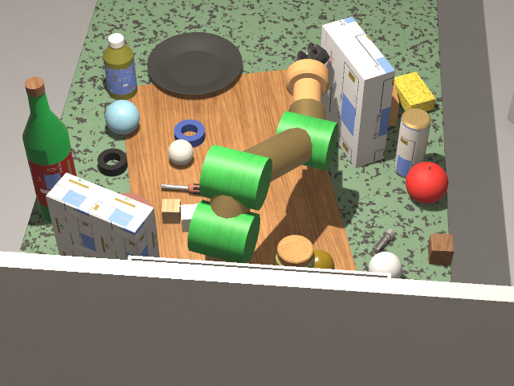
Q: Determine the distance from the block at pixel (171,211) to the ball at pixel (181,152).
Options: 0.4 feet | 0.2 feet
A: 0.4 feet
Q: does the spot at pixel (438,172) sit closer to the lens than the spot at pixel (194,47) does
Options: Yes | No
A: Yes
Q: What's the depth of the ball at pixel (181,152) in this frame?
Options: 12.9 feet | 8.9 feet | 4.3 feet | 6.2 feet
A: 6.2 feet
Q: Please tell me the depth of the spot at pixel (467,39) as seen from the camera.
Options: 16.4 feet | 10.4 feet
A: 10.4 feet
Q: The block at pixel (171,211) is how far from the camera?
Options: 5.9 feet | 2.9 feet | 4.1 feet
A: 5.9 feet
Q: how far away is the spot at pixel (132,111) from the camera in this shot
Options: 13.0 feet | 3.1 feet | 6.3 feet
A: 6.3 feet
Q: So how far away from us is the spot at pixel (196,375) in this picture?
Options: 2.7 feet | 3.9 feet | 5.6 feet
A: 3.9 feet
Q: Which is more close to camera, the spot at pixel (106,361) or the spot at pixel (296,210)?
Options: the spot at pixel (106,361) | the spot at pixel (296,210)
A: the spot at pixel (106,361)
